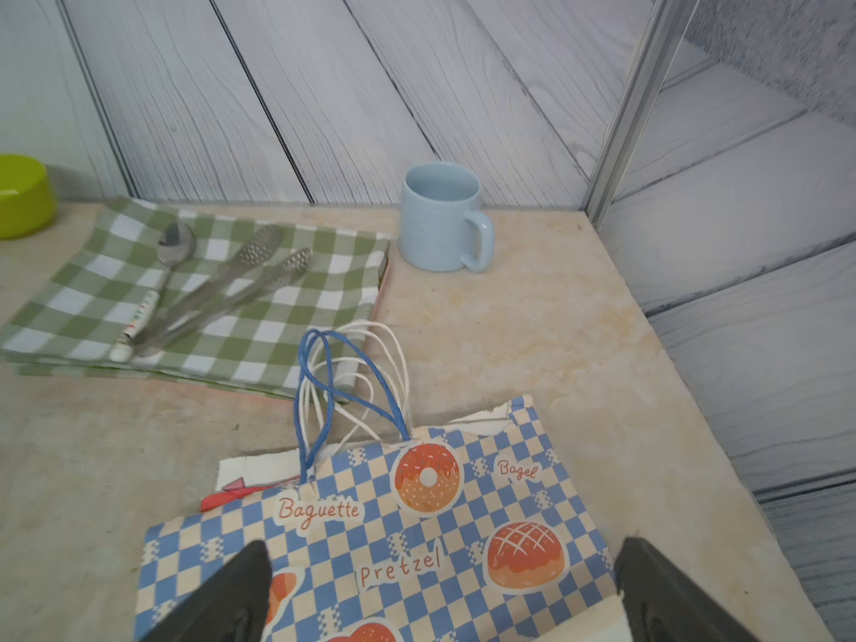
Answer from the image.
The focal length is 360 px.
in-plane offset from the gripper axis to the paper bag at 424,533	left by 2 cm, down by 13 cm
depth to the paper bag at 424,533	24 cm
